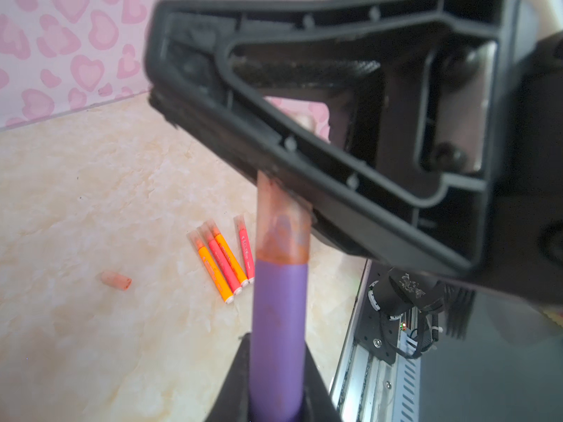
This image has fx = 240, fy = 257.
**Question:** Say the depth of the surface at 211,243. Give it in millimeters.
**Answer:** 407

**Question:** What distance is the surface at 222,309 from the camera at? Give it in millimeters.
**Answer:** 357

**Question:** The surface at 62,42 and the surface at 211,243: distance? Give it in millimeters.
**Answer:** 492

**Question:** Guess how far the surface at 20,395 is from the lens. Give it in millimeters.
**Answer:** 232

**Question:** The surface at 392,328 is how far from the camera? Give it in millimeters.
**Answer:** 431

**Question:** The surface at 292,377 and the surface at 38,324: which of them is farther from the lens?
**Answer:** surface at 38,324

**Question:** Give me the range from the camera to the surface at 62,42. Give it in millimeters.
**Answer:** 455

